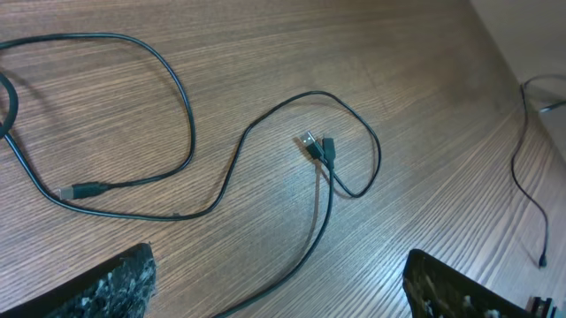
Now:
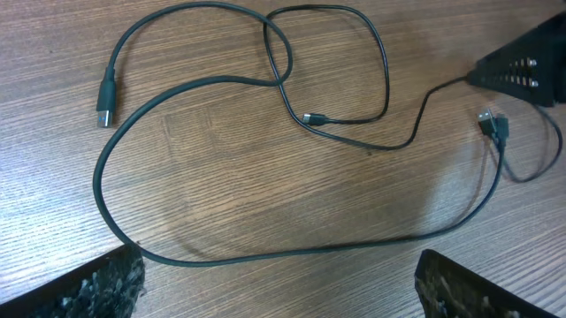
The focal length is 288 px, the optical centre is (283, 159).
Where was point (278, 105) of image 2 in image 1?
[18, 181]
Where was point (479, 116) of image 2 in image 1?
[304, 141]
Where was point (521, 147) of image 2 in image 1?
[351, 164]
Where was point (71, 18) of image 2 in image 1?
out of view
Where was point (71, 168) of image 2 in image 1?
out of view
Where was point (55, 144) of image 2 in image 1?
out of view
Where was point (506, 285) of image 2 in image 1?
[358, 315]
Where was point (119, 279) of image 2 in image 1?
on the gripper
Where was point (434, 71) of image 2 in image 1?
[250, 99]
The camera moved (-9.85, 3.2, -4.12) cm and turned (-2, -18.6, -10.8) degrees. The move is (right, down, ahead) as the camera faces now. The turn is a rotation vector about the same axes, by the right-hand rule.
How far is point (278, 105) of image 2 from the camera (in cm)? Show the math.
Match in image 1: (18, 181)
Lens distortion: small
With the camera's turn undone = (18, 181) rotated by (2, 18.6, 10.8) degrees = (155, 135)
Parallax in x = 155 - 278 = -123 px
Pixels from centre = 155 - 283 = -128 px
Depth = (focal length · move right - pixels from centre · move ahead) / parallax = (288 · (-9.85) - (-128) · (-4.12)) / (-123) = (-2836.8 - 527.36) / (-123) = -3364.16 / (-123) = 27.4 cm
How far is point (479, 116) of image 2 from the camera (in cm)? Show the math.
Match in image 1: (304, 141)
Lens distortion: small
With the camera's turn undone = (304, 141) rotated by (2, 18.6, 10.8) degrees = (408, 143)
Parallax in x = 408 - 479 = -71 px
Pixels from centre = 408 - 283 = 125 px
Depth = (focal length · move right - pixels from centre · move ahead) / parallax = (288 · (-9.85) - 125 · (-4.12)) / (-71) = (-2836.8 - (-515)) / (-71) = -2321.8 / (-71) = 32.7 cm
